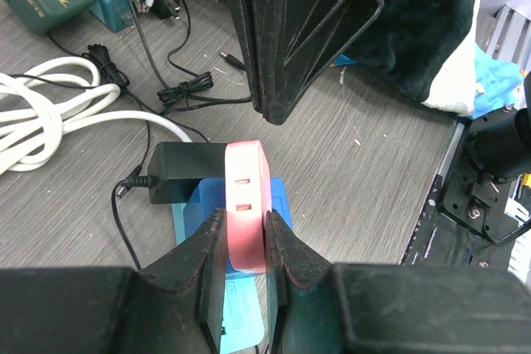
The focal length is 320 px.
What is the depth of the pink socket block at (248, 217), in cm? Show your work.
True size: about 6.1 cm
Edge pixels: (246, 142), (251, 272)
Size in pixels = sqrt((251 - 246)^2 + (272 - 142)^2) = 130 px
Depth = focal length * true size / size in pixels = 320 * 6.1 / 130 = 15.0 cm
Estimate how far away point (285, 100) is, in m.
0.17
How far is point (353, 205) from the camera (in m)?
0.33
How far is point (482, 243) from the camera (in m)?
0.34
